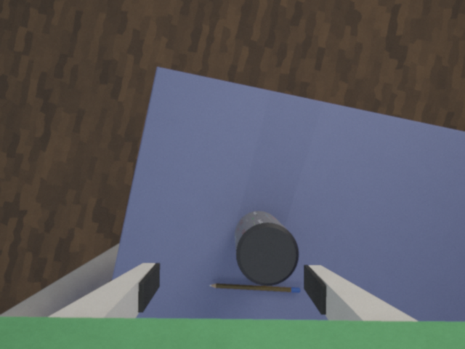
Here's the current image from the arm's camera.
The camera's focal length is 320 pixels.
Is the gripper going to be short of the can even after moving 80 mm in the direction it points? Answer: Yep
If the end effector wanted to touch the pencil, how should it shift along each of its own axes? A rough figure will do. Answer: 37 mm to the right, 104 mm down, 287 mm forward
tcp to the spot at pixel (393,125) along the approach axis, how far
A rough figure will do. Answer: 291 mm
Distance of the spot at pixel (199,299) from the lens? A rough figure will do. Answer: 455 mm
